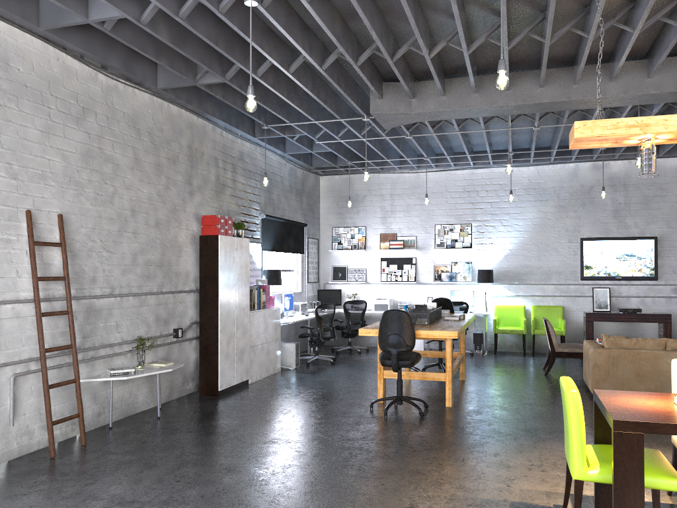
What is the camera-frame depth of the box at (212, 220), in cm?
759.2
